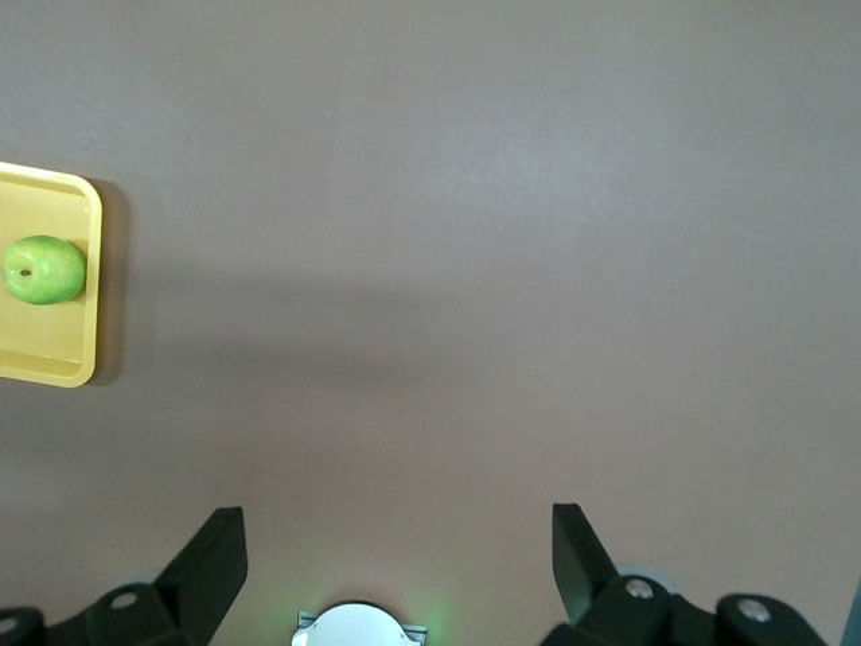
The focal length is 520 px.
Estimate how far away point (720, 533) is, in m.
0.702
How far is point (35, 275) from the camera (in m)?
0.584
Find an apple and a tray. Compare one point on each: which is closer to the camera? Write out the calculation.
Apple: at (43, 268), depth ≈ 58.4 cm
Tray: at (55, 357), depth ≈ 67.5 cm
Depths: 58.4 < 67.5
Answer: apple
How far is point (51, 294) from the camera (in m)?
0.595
